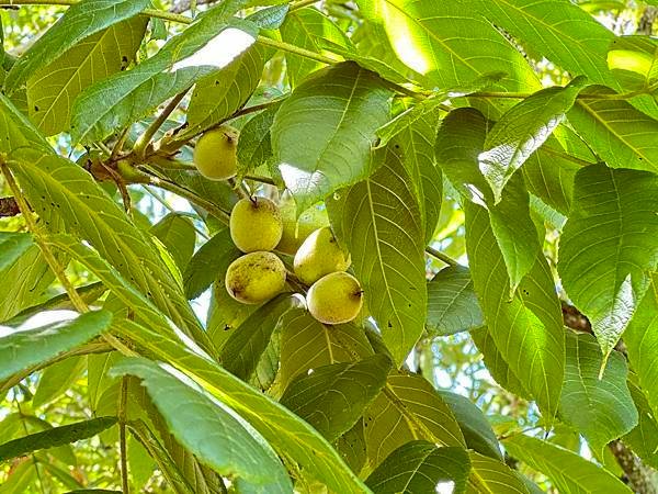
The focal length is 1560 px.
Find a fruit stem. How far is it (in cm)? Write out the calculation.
Pixel: (191, 198)
Edges: (150, 177), (229, 219)
Apparent size = √((229 − 150)² + (219 − 177)²) = 89 px
Real size ≈ 6.6 cm
Distance from the camera = focal length × real size ÷ apparent size = 1560 × 6.6 ÷ 89 = 115.7 cm
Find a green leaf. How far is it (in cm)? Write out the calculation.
Pixel: (386, 250)
Edges: (377, 154), (404, 360)
Apparent size = √((404 − 377)² + (360 − 154)²) = 208 px
Real size ≈ 13.2 cm
Distance from the camera = focal length × real size ÷ apparent size = 1560 × 13.2 ÷ 208 = 99.0 cm
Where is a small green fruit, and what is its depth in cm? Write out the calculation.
Pixel: (298, 225)
Edges: (281, 251), (312, 206)
Apparent size = √((312 − 281)² + (251 − 206)²) = 55 px
Real size ≈ 4.0 cm
Distance from the camera = focal length × real size ÷ apparent size = 1560 × 4.0 ÷ 55 = 113.5 cm
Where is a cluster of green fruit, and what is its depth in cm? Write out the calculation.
Pixel: (284, 238)
Edges: (196, 144), (345, 322)
Apparent size = √((345 − 196)² + (322 − 144)²) = 232 px
Real size ≈ 16.1 cm
Distance from the camera = focal length × real size ÷ apparent size = 1560 × 16.1 ÷ 232 = 108.3 cm
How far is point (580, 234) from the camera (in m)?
0.895
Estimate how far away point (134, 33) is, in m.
1.053
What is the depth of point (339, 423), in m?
0.952
